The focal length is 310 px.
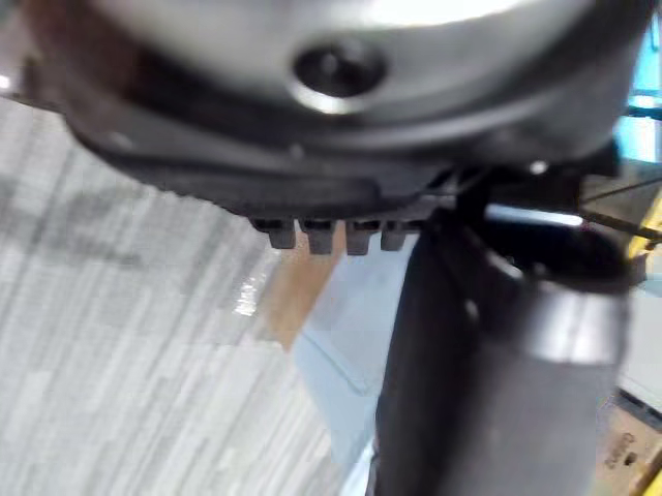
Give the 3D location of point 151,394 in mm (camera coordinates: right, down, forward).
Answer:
(-522, 350, 827)

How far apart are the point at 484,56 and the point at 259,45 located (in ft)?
0.100

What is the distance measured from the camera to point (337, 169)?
52 mm

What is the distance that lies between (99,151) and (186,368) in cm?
94.0

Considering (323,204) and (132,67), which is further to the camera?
(323,204)

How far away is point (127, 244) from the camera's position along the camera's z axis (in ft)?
2.178

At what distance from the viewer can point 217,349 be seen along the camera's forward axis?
0.872 metres

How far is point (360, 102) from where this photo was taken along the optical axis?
4.4 centimetres

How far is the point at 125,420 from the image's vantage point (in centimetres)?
81.7

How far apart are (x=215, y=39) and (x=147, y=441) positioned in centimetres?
113.1

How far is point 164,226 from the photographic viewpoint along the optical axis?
688 millimetres

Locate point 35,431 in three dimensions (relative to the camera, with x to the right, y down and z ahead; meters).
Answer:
(-0.744, 0.402, 0.716)

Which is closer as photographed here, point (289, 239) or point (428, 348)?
point (428, 348)

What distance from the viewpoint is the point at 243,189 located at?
6.2 centimetres

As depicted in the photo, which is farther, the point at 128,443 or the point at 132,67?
the point at 128,443

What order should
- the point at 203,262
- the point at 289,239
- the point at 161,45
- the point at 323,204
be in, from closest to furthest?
the point at 161,45 → the point at 323,204 → the point at 289,239 → the point at 203,262

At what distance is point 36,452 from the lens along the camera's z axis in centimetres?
73.5

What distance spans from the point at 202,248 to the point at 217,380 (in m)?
0.416

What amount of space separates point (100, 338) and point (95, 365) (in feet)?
0.249

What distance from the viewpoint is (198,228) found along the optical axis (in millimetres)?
724

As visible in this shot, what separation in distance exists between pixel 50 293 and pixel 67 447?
17.57 inches

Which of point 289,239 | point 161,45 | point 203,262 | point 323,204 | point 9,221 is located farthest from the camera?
point 203,262

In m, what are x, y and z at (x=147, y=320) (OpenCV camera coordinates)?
(-0.484, 0.138, 0.751)
